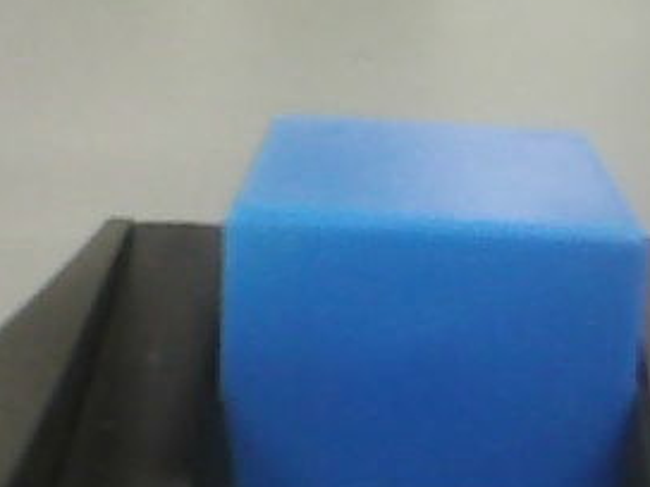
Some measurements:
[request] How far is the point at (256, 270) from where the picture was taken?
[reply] ~9.2 cm
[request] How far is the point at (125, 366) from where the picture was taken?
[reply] ~9.5 cm
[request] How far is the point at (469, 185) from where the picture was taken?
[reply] ~9.5 cm
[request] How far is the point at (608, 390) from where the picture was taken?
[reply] ~9.4 cm
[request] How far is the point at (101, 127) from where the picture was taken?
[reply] ~235.7 cm
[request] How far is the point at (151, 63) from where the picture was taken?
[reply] ~263.7 cm
